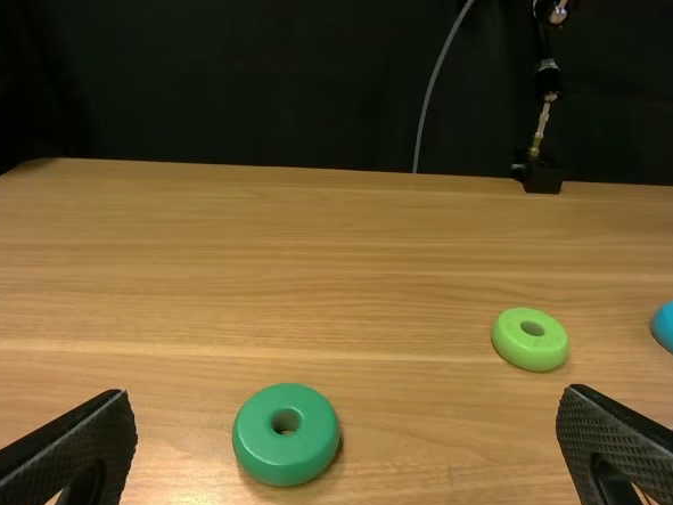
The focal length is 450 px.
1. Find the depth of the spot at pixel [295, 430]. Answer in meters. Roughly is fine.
0.24 meters
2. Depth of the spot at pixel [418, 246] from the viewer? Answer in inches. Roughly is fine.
18 inches
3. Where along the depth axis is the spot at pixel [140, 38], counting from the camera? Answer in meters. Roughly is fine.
0.62 meters
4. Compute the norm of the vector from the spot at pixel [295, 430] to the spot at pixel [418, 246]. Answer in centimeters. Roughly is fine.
25 centimeters
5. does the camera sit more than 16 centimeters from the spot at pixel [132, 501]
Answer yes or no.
yes
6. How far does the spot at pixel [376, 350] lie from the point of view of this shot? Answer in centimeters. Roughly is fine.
32 centimeters
